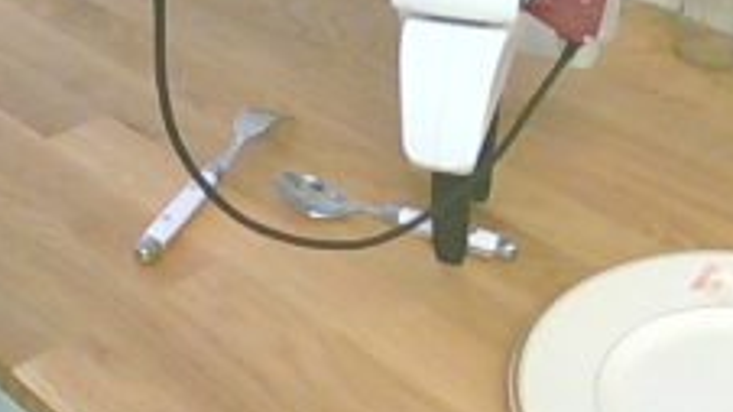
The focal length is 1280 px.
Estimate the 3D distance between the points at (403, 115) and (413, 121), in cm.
0.6
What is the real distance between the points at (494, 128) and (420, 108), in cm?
16.1
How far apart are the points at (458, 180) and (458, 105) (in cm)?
7.9
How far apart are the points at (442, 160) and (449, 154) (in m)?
0.006
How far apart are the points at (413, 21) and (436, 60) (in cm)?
2.3
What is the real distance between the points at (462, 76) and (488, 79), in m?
0.01
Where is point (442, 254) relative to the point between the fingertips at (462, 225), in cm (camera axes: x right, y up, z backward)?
-1.3, -2.0, 4.2
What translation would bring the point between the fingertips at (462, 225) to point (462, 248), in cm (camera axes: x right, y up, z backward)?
-0.2, -1.7, 5.0
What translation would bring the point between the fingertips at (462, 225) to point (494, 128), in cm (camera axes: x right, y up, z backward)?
2.0, 6.0, 0.3
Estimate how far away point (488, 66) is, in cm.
62.0
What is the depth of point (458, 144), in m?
0.64
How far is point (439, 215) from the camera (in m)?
0.73
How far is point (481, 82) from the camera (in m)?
0.62
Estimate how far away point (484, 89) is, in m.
0.62
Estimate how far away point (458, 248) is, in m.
0.74
